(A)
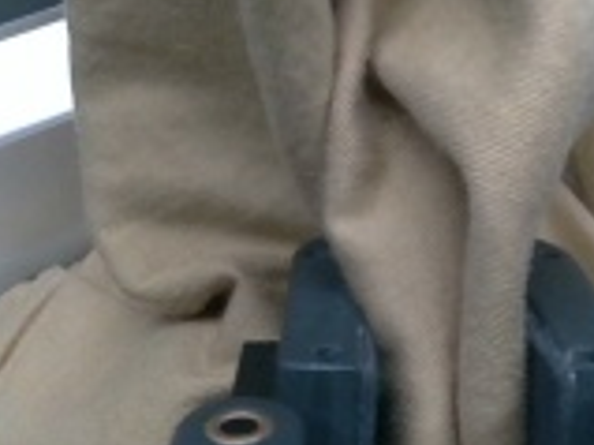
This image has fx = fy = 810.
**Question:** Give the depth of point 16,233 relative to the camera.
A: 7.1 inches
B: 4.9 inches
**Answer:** A

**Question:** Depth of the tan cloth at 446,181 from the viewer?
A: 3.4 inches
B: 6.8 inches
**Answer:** A

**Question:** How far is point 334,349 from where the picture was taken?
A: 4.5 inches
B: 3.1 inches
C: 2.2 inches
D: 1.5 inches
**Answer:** B

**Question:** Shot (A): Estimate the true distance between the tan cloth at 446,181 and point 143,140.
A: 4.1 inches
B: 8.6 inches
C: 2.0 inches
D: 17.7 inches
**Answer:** C

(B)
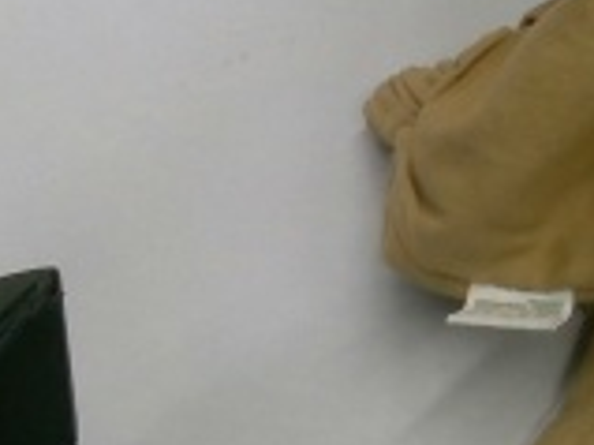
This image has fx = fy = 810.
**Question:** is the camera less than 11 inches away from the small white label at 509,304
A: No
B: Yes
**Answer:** B

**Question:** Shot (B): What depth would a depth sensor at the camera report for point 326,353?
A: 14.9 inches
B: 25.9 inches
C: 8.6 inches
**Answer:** C

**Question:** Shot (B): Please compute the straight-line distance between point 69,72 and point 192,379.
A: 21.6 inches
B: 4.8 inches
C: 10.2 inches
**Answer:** B

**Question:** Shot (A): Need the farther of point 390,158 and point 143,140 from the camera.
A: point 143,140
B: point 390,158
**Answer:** A

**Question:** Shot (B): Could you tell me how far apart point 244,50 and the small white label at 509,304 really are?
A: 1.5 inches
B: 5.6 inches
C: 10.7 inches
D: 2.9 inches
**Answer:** B

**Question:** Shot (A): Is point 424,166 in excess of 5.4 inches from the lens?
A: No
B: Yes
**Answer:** A

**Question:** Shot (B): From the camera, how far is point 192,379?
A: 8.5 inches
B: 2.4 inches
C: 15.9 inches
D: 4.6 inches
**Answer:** A

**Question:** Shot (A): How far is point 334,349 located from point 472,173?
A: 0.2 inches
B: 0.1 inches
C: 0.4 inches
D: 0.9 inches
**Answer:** D

